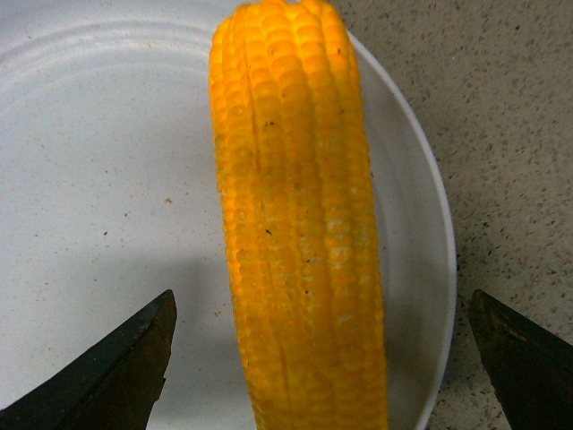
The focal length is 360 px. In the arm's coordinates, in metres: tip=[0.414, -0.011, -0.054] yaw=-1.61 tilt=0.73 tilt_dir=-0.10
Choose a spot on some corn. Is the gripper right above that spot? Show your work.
Corn: pixel (295, 183)
Spot straight below the gripper: (314, 299)
Offset right in the image ~ -0.007 m
Offset up in the image ~ 0.029 m
Image right, in the arm's axes = (cos(yaw), sin(yaw)) = (cos(-1.61), sin(-1.61)) = (-0.039, -0.999)
Image up, in the arm's axes = (-sin(yaw), cos(yaw)) = (0.999, -0.039)
Move = offset right * image right + offset up * image up = -0.007 * (-0.039, -0.999) + 0.029 * (0.999, -0.039) = (0.029, 0.006) m
New position = tip + move = (0.414, -0.011) + (0.029, 0.006) = (0.443, -0.005) m
Length of the move = sqrt(0.029**2 + 0.006**2) = 0.030 m
Lined up (within 0.02 m)? 0.030 >= 0.02, so no
